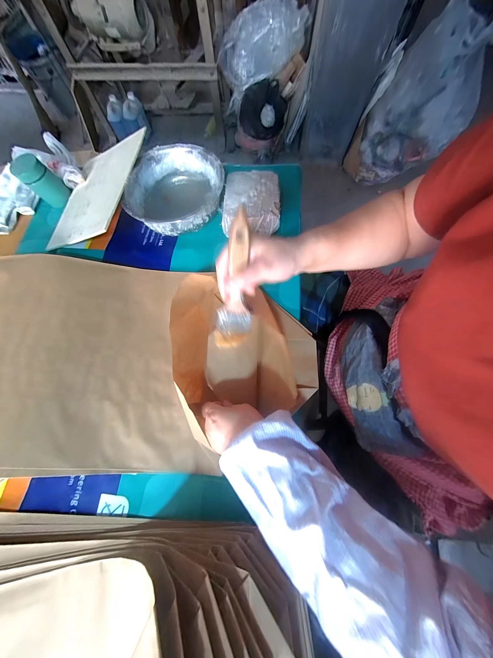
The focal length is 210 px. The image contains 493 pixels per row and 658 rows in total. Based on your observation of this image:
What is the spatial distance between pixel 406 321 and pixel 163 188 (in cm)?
58.4

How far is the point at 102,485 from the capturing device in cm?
34.5

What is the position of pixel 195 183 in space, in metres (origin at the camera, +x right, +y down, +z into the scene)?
(-0.124, -0.354, 0.512)

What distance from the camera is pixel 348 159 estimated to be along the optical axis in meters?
1.268

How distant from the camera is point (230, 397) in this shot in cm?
33.9

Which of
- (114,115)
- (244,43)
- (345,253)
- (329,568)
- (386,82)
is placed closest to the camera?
(329,568)

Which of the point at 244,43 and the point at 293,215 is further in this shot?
the point at 244,43

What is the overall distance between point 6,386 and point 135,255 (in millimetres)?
317

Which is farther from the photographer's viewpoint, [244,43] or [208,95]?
[208,95]

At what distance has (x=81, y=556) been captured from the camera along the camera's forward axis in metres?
0.301

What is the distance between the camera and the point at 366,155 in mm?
1159

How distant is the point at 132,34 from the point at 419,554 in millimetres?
2138

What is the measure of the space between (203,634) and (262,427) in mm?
180

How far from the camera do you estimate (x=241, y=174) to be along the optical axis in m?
0.477

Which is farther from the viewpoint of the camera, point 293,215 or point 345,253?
point 293,215

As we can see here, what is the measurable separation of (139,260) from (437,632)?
622 millimetres

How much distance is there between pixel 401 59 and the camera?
0.928 meters

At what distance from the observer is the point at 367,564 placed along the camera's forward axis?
6.92 inches

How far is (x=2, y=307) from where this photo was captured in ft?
1.230

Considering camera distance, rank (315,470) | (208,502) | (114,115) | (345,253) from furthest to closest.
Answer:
(114,115)
(208,502)
(345,253)
(315,470)

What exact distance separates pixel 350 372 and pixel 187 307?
296 mm

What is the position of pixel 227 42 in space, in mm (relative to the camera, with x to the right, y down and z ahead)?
(-118, -1754, 1292)

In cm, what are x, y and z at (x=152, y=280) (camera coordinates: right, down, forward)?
(-19.8, -10.2, 44.3)
